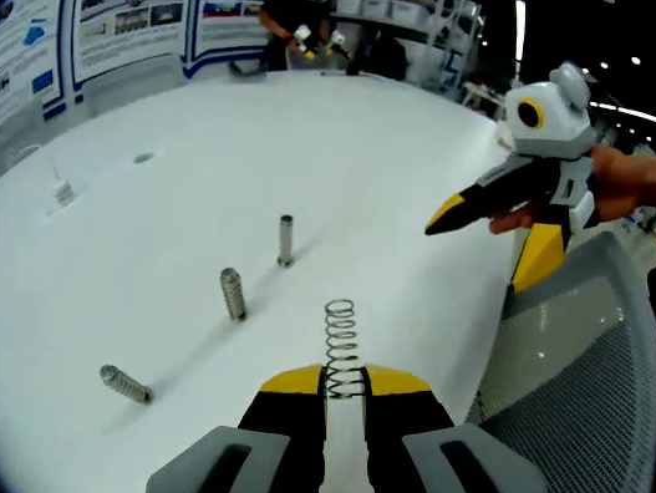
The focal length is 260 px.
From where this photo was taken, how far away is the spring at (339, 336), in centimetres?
around 21.8 centimetres
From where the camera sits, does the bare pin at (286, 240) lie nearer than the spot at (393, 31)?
yes
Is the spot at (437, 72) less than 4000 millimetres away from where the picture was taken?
yes
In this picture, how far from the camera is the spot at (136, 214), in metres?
around 0.284 metres
